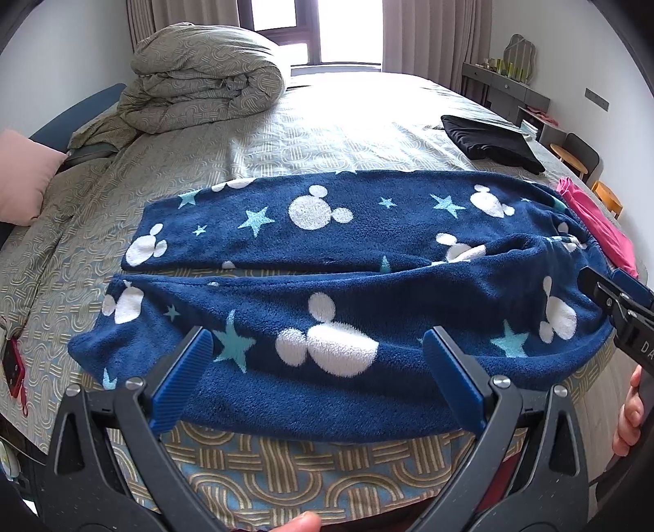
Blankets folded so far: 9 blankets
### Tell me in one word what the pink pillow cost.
Unknown; the photo can't show its price.

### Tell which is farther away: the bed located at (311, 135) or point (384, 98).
point (384, 98)

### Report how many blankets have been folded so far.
So far, 9 blankets have been folded.

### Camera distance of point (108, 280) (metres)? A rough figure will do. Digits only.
0.31

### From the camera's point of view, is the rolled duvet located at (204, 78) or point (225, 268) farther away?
rolled duvet located at (204, 78)

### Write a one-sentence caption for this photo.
A gripper reaches toward a blue blanket with white and teal patterns spread on a bed.

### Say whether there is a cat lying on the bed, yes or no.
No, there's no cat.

